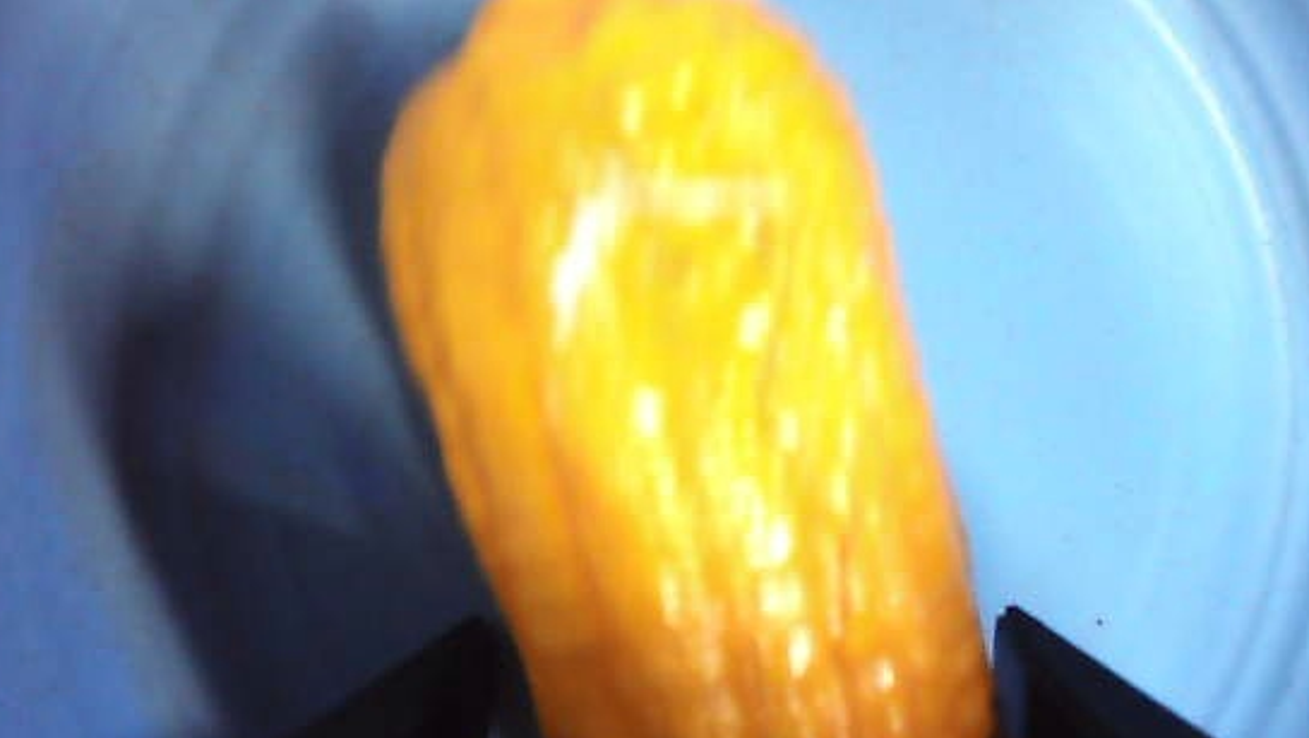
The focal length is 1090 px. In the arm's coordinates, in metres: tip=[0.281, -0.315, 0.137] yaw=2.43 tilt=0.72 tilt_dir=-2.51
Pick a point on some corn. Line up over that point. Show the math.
Corn: at (707, 525)
Spot straight below the gripper: (756, 643)
Gap right in the image ≈ -0.011 m
Gap up in the image ≈ 0.005 m
Image right, in the arm's axes = (cos(yaw), sin(yaw)) = (cos(2.43), sin(2.43)) = (-0.757, 0.653)
Image up, in the arm's axes = (-sin(yaw), cos(yaw)) = (-0.653, -0.757)
Move = gap right · image right + gap up · image up = -0.011 · (-0.757, 0.653) + 0.005 · (-0.653, -0.757) = (0.005, -0.011) m
Goal = tip + move = (0.281, -0.315) + (0.005, -0.011) = (0.286, -0.326) m
Length of the move = √(0.005² + (-0.011)²) = 0.012 m
Lined up before moving (within 0.02 m)? 0.012 < 0.02, so yes
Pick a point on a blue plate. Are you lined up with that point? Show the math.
Blue plate: at (1211, 284)
Spot straight below the gripper: (756, 643)
Gap right in the image ≈ 0.079 m
Gap up in the image ≈ 0.059 m
Image right, in the arm's axes = (cos(yaw), sin(yaw)) = (cos(2.43), sin(2.43)) = (-0.757, 0.653)
Image up, in the arm's axes = (-sin(yaw), cos(yaw)) = (-0.653, -0.757)
Move = gap right · image right + gap up · image up = 0.079 · (-0.757, 0.653) + 0.059 · (-0.653, -0.757) = (-0.098, 0.007) m
Goal = tip + move = (0.281, -0.315) + (-0.098, 0.007) = (0.183, -0.308) m
Length of the move = √((-0.098)² + 0.007²) = 0.098 m
Lined up (within 0.02 m)? 0.098 ≥ 0.02, so no
